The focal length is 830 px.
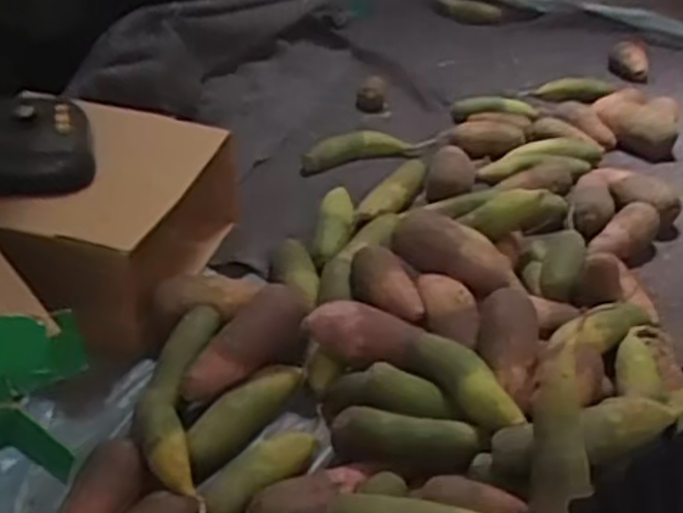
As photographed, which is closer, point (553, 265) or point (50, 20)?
point (50, 20)

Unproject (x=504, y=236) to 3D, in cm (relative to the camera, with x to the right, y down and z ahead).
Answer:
(25.6, -3.1, 128.2)

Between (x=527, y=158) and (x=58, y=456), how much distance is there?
103.7 cm

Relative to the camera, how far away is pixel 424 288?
3.587 feet

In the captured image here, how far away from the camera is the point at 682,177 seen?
151.6 cm

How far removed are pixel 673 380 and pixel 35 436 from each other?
0.742m

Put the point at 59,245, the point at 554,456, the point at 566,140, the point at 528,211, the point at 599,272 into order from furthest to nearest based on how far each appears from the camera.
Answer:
the point at 566,140, the point at 528,211, the point at 599,272, the point at 59,245, the point at 554,456

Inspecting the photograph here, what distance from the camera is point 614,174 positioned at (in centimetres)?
150.2

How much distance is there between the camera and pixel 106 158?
118.6 cm

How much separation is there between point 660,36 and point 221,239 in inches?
62.80

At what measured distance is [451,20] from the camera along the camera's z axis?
7.641 ft

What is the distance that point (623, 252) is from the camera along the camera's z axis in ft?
4.353

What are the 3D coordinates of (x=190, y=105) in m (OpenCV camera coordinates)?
(-0.320, -0.321, 1.788)

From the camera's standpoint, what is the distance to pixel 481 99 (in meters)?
1.801

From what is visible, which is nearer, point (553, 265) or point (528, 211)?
point (553, 265)

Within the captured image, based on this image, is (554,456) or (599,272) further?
(599,272)

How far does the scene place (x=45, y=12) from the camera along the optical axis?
1.038 m

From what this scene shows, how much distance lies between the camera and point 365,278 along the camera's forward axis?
1.123 m

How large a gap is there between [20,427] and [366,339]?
16.08 inches

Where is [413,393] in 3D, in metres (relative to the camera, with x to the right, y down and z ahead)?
(0.082, 0.152, 0.917)

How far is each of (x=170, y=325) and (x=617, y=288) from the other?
0.623 m

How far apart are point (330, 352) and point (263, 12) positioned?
3.663 feet

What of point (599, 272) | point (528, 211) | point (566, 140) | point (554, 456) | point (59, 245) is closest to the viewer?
point (554, 456)
